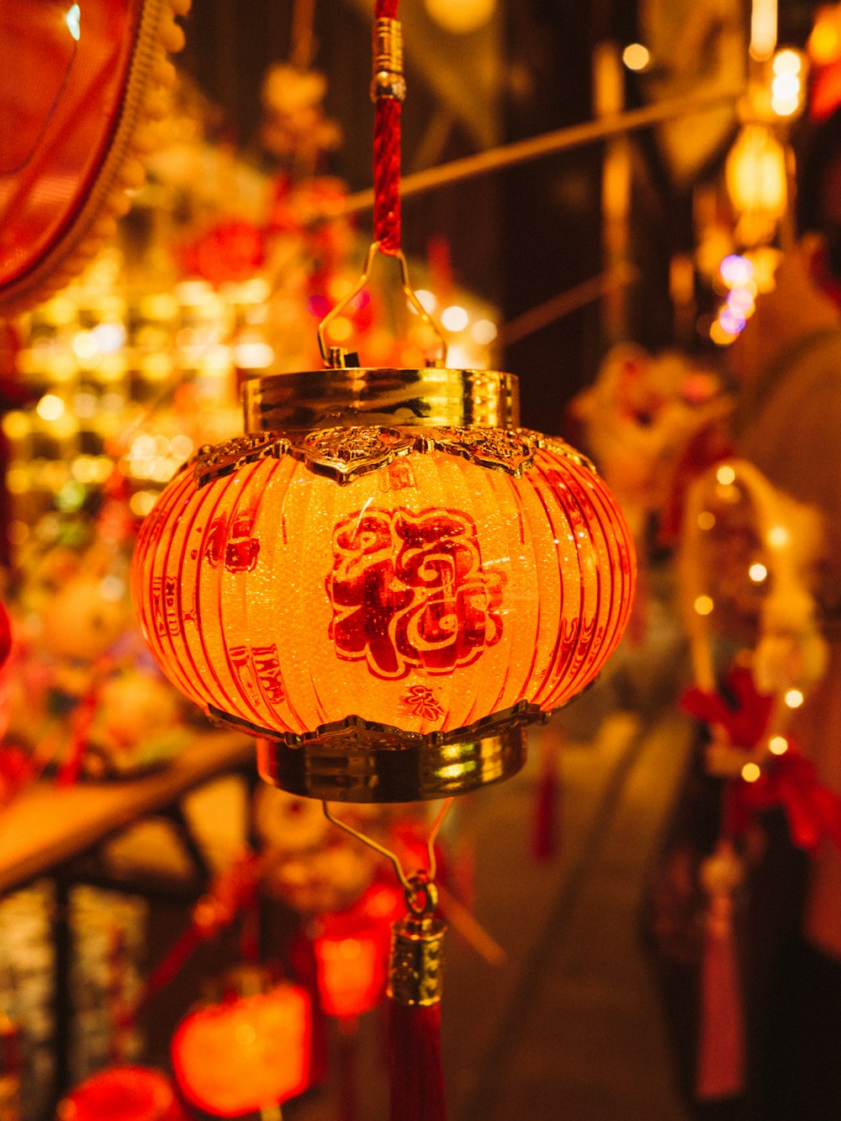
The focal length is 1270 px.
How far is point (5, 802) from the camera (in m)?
0.548
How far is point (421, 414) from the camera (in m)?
0.320
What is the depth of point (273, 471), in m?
0.316
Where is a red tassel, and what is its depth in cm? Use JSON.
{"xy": [720, 992], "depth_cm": 62.0}
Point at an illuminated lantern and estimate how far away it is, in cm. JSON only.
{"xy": [383, 581], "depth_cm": 30.2}
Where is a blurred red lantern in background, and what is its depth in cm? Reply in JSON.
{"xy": [357, 952], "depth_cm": 64.7}
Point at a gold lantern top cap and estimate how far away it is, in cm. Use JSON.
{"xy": [382, 398], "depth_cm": 31.9}
